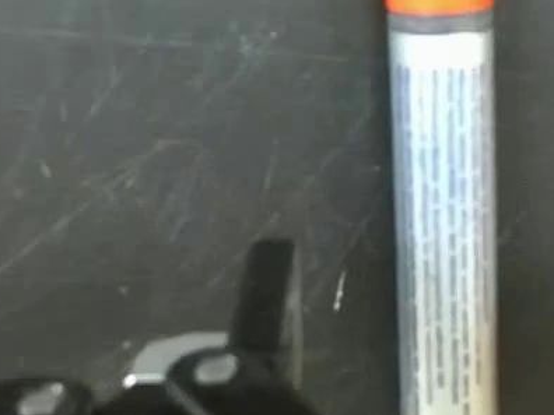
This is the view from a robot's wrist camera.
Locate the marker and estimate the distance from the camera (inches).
(442, 153), 6.9 in
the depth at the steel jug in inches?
not in frame
